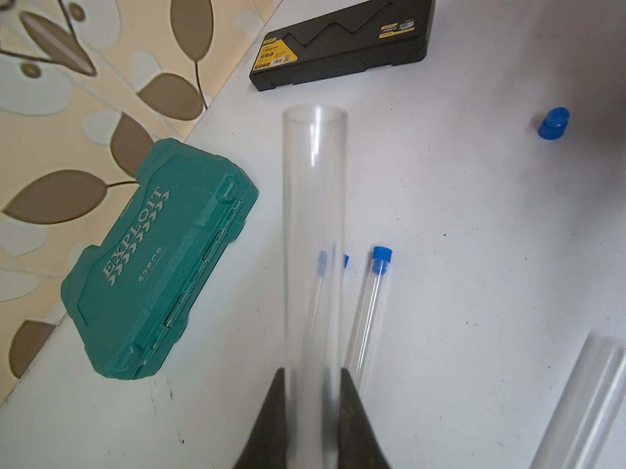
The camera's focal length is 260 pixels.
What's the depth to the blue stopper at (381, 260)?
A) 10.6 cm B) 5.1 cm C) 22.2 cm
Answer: C
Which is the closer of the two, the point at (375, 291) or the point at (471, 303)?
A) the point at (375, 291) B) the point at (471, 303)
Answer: B
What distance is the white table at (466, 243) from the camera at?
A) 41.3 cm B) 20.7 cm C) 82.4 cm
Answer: B
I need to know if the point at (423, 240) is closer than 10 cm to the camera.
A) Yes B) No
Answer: B
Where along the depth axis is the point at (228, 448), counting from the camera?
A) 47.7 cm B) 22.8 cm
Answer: B
